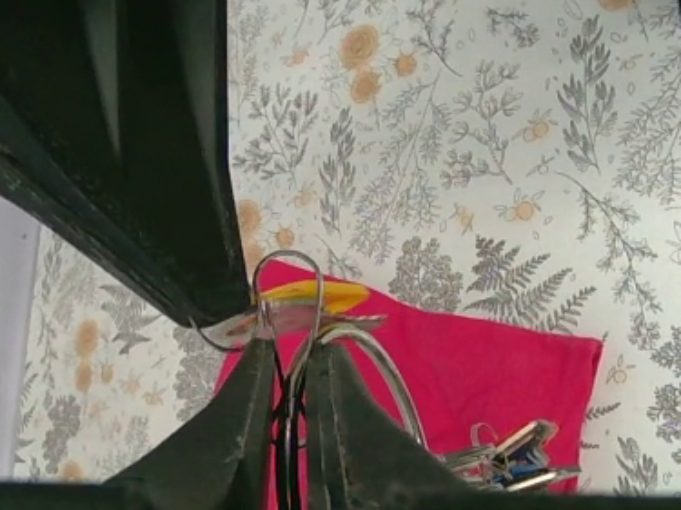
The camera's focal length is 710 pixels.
Input: What distance separates the spot at [552, 55] from the camera? Tell me briefly.
Output: 0.500 m, roughly.
Input: i need the depth for the spot at [502, 289]
Tell me briefly.
Output: Approximately 0.481 m.
Input: If you measured from the camera, would the spot at [53, 309] or the spot at [198, 167] be closer? Tell me briefly.
Output: The spot at [198, 167], by the look of it.
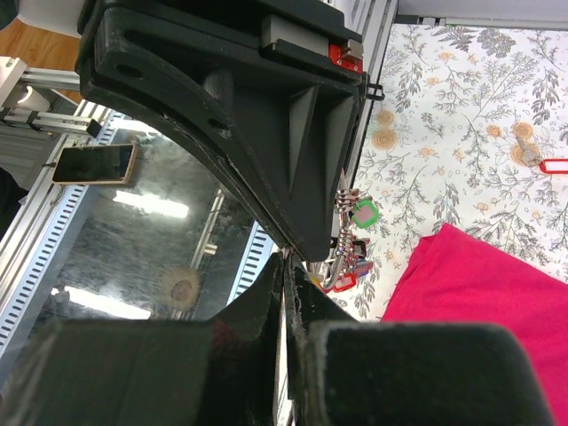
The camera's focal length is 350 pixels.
Input: What distance separates the spot at [460, 258] from the camera? Tell me briefly.
Output: 0.444 m, roughly.
Input: i need the depth for the spot at [453, 49]
Tell me briefly.
Output: Approximately 0.593 m.
Input: If you measured from the camera, would the spot at [506, 238] or the spot at [9, 255] be closer? Tell me briefly.
Output: The spot at [506, 238], by the look of it.
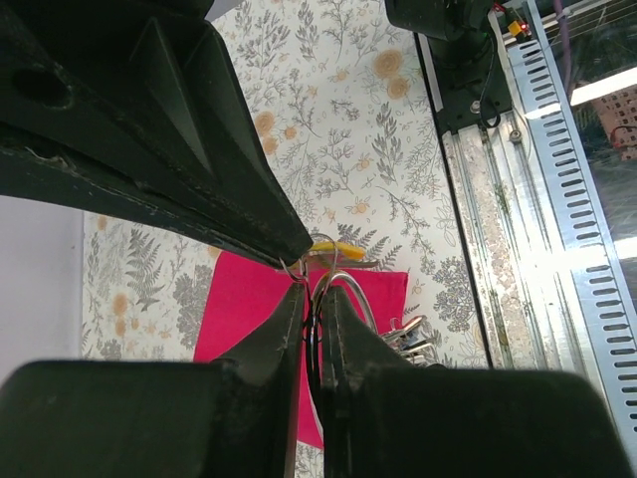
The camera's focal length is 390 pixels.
Input: What distance separates the spot at [77, 192] from the camera? Tell me briefly.
Output: 0.096 m, roughly.
Input: i need the depth for the spot at [420, 430]
Tell me briefly.
Output: Approximately 0.030 m.
Input: If you measured from the camera, would the spot at [160, 68] or the spot at [22, 119] be closer? Tell me briefly.
Output: The spot at [22, 119], by the look of it.
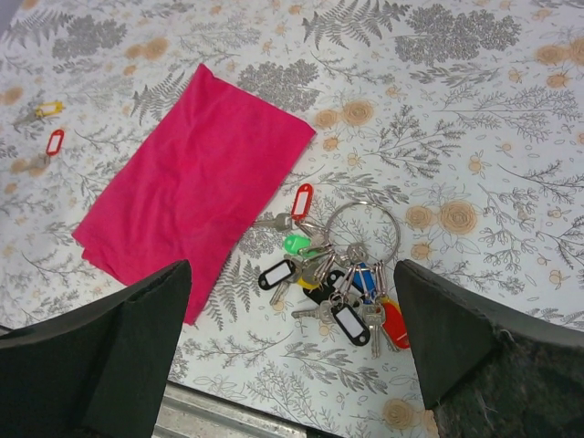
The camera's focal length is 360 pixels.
Input: What distance separates the spot at [422, 93] from the camera? Tell me briefly.
Output: 0.450 m, roughly.
Input: i need the depth for the spot at [368, 75]
Tell me briefly.
Output: Approximately 0.477 m.
Input: If you measured from the camera, would the spot at [132, 390] or the spot at [23, 97] be closer? Tell me briefly.
Output: The spot at [132, 390], by the look of it.
